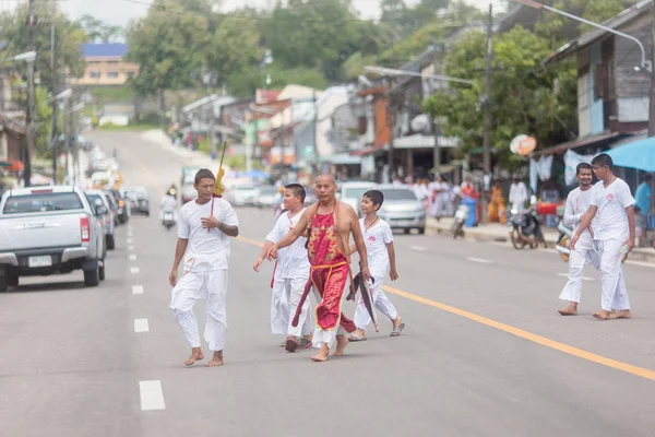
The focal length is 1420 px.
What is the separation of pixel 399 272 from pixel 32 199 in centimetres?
668

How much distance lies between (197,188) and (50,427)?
3.58m

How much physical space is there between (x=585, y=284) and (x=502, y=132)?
3223 cm

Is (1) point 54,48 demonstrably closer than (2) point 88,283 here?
No

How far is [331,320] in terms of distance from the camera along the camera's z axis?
12.3 m

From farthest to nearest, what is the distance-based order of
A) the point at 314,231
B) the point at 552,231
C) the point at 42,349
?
the point at 552,231 > the point at 42,349 > the point at 314,231

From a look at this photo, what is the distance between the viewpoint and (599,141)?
139 ft

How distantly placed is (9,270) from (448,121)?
114 feet

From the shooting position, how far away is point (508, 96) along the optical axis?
175 feet

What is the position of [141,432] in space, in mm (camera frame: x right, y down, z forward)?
(-1177, 1350, 9000)

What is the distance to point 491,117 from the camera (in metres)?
54.3

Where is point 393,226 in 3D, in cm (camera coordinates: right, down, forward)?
(212, 26, 4559)

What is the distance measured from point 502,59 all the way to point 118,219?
18.8m

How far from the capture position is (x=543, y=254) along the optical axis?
3191cm

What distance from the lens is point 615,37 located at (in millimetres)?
42250

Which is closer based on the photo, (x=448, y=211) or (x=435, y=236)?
(x=435, y=236)

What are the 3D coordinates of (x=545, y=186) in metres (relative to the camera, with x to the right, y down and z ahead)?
(7.99, -1.18, 52.22)

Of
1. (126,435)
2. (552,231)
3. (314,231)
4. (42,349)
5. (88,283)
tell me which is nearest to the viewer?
(126,435)

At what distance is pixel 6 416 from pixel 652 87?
23.6 m

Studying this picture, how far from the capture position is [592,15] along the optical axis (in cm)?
5150

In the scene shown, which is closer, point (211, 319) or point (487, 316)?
point (211, 319)

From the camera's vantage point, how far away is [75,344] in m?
15.0

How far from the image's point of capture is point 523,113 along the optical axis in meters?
53.0
